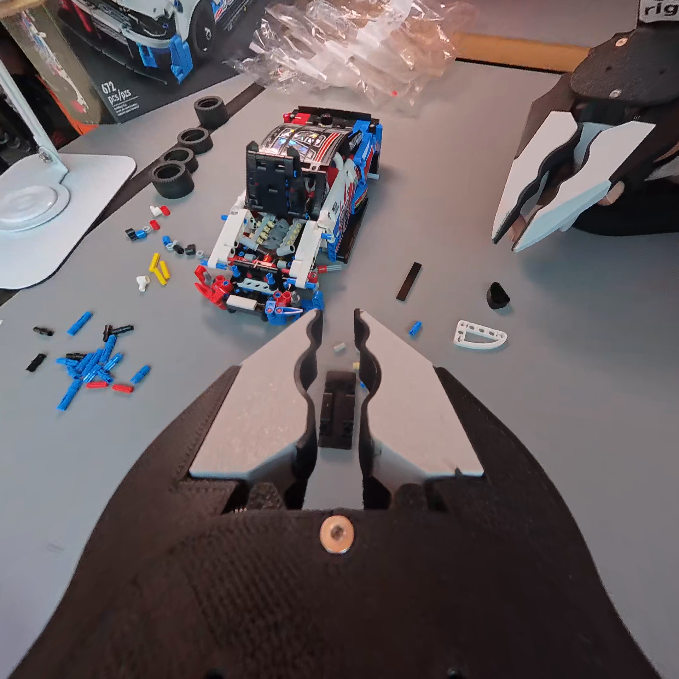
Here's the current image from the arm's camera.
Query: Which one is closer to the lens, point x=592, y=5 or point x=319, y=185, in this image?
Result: Point x=319, y=185.
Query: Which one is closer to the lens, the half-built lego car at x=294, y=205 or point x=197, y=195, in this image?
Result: The half-built lego car at x=294, y=205.
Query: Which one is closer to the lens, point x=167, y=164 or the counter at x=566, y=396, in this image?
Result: The counter at x=566, y=396.
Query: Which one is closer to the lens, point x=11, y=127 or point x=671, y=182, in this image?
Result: Point x=671, y=182.
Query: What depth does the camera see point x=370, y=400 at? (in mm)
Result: 83 mm.
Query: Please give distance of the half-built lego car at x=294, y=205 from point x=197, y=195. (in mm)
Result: 176 mm.
